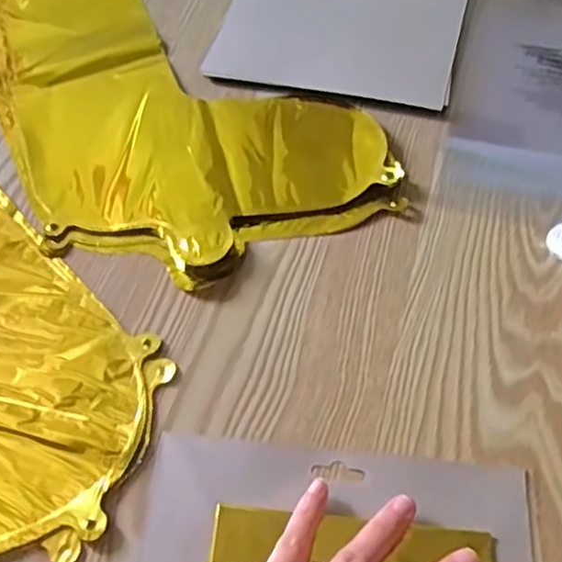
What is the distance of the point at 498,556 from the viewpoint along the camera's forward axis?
0.340m

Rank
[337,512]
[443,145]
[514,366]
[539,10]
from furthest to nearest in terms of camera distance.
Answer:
1. [539,10]
2. [443,145]
3. [514,366]
4. [337,512]

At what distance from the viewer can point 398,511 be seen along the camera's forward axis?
0.340 m

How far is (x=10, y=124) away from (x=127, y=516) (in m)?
0.339

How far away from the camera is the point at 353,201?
471 millimetres

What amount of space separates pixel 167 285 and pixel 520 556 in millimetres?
253

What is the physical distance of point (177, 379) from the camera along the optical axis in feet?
1.315

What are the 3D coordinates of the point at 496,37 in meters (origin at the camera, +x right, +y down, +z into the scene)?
(0.180, -0.204, 0.572)

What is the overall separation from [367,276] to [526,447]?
0.138 meters

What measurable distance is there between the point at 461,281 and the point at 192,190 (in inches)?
7.59

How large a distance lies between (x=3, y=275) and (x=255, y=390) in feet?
0.615

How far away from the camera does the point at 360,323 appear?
41.9 centimetres

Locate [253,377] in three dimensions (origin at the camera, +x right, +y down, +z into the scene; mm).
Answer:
(-16, 57, 400)

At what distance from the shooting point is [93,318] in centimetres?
42.2

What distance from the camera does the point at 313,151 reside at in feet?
1.614

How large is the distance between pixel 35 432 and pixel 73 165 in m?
0.208

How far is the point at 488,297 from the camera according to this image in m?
0.427

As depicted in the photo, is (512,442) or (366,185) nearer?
(512,442)

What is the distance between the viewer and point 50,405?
1.273 feet

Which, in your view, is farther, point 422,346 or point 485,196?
point 485,196

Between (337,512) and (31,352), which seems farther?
(31,352)

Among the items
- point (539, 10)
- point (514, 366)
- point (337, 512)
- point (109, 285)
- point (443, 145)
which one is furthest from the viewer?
point (539, 10)

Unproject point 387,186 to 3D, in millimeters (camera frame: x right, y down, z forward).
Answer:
(74, -66, 475)
